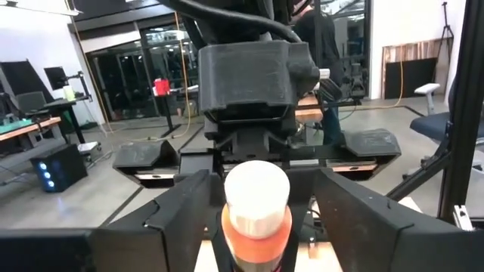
Input: Which side of the fingers is the white cap at pixel (258,188) on, and how far over?
Output: 4 mm left
